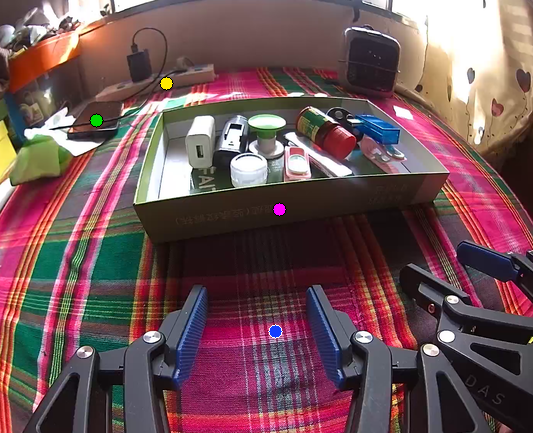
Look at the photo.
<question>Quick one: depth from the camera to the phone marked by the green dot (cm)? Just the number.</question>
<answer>25.7</answer>
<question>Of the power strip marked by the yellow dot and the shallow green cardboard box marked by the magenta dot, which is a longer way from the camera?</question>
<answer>power strip</answer>
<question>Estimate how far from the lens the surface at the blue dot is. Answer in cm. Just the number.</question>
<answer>11.2</answer>
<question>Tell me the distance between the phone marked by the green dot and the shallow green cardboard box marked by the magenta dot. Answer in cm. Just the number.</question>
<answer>30.6</answer>
